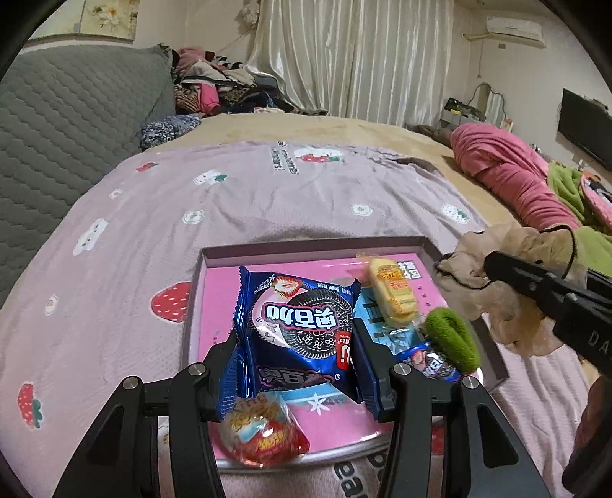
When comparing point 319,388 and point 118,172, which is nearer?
point 319,388

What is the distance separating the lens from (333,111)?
2.086m

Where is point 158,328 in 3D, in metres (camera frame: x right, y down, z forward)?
(-0.150, 0.069, 0.207)

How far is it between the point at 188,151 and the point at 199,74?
113.5 centimetres

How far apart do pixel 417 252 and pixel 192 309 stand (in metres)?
0.300

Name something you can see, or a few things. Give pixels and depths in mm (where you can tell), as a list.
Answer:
- blue Oreo cookie packet (298, 330): 100 mm
- lilac strawberry-print blanket (268, 191): 401 mm
- green hair tie (453, 336)
- grey quilted headboard (69, 126)
- pink tray (306, 244): 285 mm
- red-wrapped egg (264, 436): 118 mm

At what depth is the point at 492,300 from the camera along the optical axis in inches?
3.86

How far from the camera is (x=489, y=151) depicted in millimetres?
543

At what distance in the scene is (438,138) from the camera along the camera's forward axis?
117.1cm

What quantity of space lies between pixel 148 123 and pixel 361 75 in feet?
6.838

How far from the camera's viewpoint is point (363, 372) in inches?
3.35

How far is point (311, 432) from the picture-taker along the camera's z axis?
0.511 ft

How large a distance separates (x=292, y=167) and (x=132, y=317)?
43.3 cm

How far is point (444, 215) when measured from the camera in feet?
1.313

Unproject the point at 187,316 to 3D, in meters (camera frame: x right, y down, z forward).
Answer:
(-0.106, 0.049, 0.196)

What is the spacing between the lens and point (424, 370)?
0.566ft

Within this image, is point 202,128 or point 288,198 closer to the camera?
point 288,198

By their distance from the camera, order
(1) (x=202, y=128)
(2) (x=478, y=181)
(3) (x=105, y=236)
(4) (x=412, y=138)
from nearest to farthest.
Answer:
(3) (x=105, y=236) < (2) (x=478, y=181) < (1) (x=202, y=128) < (4) (x=412, y=138)
